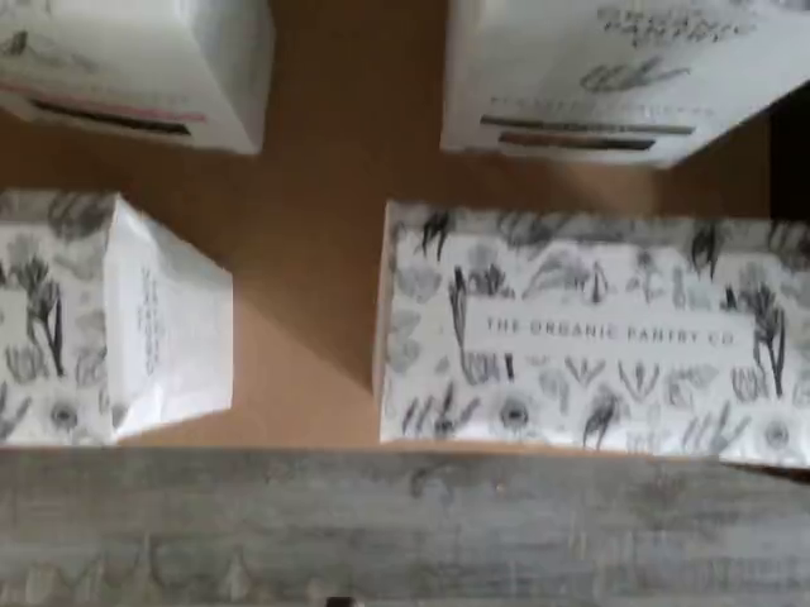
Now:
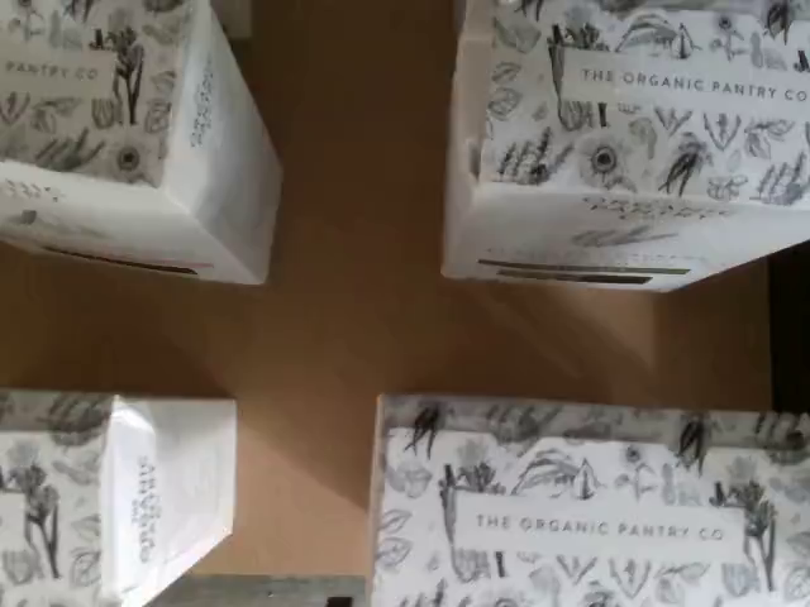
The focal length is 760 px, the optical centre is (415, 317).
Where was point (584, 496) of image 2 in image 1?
[594, 300]
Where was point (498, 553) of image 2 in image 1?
[507, 355]
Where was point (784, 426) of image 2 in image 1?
[795, 235]
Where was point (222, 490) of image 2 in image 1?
[220, 351]
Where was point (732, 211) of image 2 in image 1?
[747, 27]
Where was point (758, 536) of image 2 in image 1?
[768, 342]
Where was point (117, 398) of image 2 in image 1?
[118, 198]
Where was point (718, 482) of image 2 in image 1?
[729, 287]
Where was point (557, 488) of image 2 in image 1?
[567, 292]
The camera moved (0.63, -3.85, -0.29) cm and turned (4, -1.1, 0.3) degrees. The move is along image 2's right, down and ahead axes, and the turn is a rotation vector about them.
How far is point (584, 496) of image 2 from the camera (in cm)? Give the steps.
Same point in image 1: (594, 300)
Lens distortion: small
Without the rotation = (594, 300) rotated by (-4, 1.1, -0.3) degrees = (610, 352)
Disparity in y = 352 − 496 = -144 px
Pixels from centre = 352 − 317 = 35 px
Depth = (focal length × move down − pixels from centre × move ahead) ÷ disparity = (760 × (-3.85) − 35 × (-0.29)) ÷ (-144) = (-2926 − (-10.15)) ÷ (-144) = -2915.85 ÷ (-144) = 20.2 cm
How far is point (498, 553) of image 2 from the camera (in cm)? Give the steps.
Same point in image 1: (507, 355)
Lens distortion: small
Without the rotation = (507, 355) rotated by (-4, 1.1, -0.3) degrees = (523, 408)
Disparity in y = 408 − 553 = -145 px
Pixels from centre = 408 − 317 = 91 px
Depth = (focal length × move down − pixels from centre × move ahead) ÷ disparity = (760 × (-3.85) − 91 × (-0.29)) ÷ (-145) = (-2926 − (-26.39)) ÷ (-145) = -2899.61 ÷ (-145) = 20.0 cm
